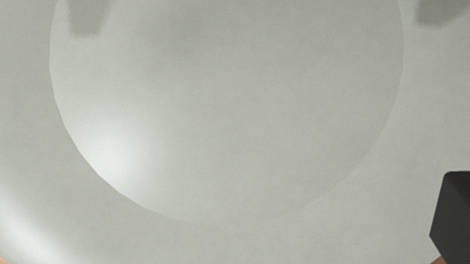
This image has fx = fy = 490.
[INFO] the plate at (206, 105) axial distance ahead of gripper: 0.084m.
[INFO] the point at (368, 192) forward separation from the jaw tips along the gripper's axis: 0.076m.
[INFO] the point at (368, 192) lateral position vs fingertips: Right by 0.069m.
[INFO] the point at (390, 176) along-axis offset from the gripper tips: 0.077m.
